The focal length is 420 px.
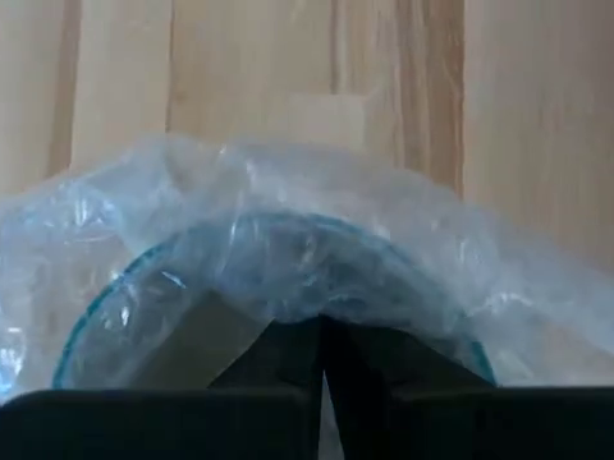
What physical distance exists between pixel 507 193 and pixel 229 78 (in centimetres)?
12.8

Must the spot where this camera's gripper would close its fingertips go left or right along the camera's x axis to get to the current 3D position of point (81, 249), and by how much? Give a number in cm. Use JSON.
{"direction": "left", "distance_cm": 9.7}

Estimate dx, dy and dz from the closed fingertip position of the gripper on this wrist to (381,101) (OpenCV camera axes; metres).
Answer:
(0.026, -0.074, 0.070)

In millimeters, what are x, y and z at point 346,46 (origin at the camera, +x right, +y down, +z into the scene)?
(17, -80, 181)

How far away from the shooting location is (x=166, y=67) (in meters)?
0.180

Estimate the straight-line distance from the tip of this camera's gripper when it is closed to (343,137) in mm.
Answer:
91

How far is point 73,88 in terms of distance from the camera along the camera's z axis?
0.586 ft

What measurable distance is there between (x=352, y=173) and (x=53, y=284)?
0.131 m

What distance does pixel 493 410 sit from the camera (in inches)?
1.44

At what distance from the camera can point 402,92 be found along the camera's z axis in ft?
0.590

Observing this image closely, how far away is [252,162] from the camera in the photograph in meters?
0.174

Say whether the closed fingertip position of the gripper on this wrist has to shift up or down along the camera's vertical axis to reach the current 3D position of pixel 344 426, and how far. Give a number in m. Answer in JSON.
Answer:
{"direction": "down", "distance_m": 0.020}

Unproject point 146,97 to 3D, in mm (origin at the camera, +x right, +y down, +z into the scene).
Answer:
(-71, -58, 179)

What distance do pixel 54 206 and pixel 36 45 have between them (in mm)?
76

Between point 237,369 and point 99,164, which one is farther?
point 99,164

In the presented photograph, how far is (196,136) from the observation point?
177mm

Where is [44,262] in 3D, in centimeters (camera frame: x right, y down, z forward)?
(-10.8, 1.3, 16.4)

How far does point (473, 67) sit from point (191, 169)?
12.9cm

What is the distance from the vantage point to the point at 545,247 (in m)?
0.174

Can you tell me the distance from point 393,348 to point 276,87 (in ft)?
0.457

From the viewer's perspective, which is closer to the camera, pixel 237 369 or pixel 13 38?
pixel 237 369

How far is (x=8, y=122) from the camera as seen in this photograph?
0.582 ft

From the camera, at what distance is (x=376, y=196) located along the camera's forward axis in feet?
0.562

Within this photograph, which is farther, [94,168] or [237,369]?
[94,168]

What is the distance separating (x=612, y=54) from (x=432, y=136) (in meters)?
0.085
